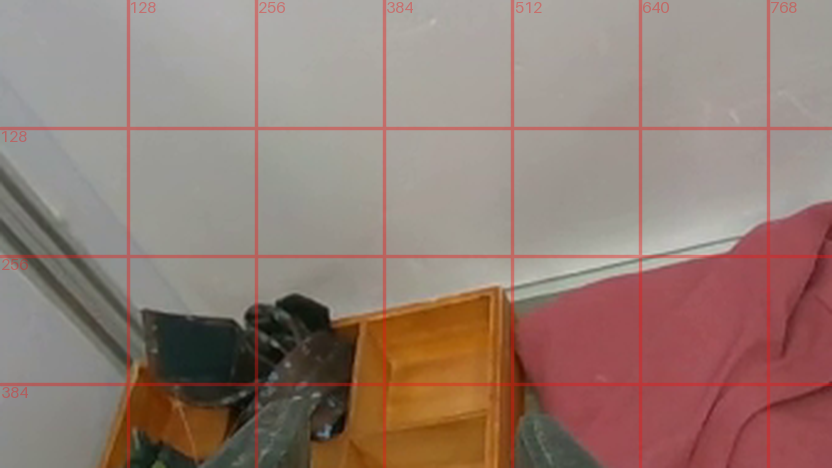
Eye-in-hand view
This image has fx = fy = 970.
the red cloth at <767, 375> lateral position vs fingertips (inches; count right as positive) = 6.8
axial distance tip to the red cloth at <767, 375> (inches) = 7.9
